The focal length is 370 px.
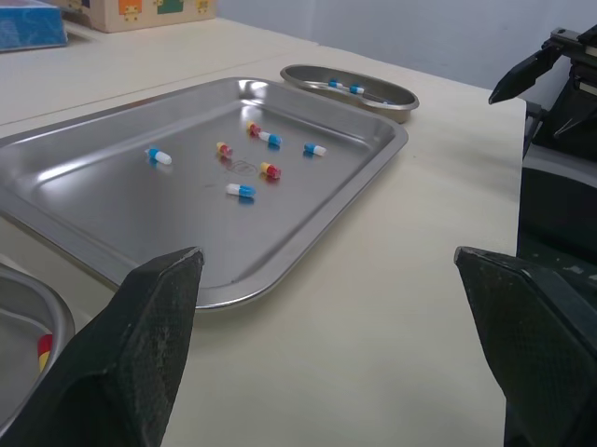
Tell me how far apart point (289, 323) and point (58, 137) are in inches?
8.33

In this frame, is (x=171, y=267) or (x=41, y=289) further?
(x=41, y=289)

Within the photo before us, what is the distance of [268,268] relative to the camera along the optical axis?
0.175 metres

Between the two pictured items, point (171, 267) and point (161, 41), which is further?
point (161, 41)

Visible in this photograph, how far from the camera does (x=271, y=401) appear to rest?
0.148 meters

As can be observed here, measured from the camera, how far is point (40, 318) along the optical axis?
0.149m

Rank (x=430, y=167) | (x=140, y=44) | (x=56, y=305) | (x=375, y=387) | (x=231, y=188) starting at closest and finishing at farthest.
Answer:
(x=56, y=305)
(x=375, y=387)
(x=231, y=188)
(x=430, y=167)
(x=140, y=44)

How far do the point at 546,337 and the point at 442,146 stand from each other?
1.206 feet

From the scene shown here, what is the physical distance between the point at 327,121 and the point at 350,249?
20.0 cm

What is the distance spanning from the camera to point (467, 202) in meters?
0.311

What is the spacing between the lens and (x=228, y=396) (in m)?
0.147

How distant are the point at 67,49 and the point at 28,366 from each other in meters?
0.496

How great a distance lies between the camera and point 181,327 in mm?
83

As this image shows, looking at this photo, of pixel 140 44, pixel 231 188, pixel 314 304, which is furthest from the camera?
pixel 140 44

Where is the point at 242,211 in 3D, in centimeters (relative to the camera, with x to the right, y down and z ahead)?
(-3.9, -0.7, 25.0)

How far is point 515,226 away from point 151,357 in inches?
11.87

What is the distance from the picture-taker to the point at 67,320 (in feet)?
0.453

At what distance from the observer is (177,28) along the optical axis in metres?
0.676

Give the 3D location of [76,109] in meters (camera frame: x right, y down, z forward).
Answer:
(-0.209, -0.106, 0.343)

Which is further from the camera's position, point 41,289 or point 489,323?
point 41,289

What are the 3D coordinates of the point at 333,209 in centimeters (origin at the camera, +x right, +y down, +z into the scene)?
(2.1, -0.8, 22.7)

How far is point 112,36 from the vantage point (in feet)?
1.855

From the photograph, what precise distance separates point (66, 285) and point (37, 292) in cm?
3.4
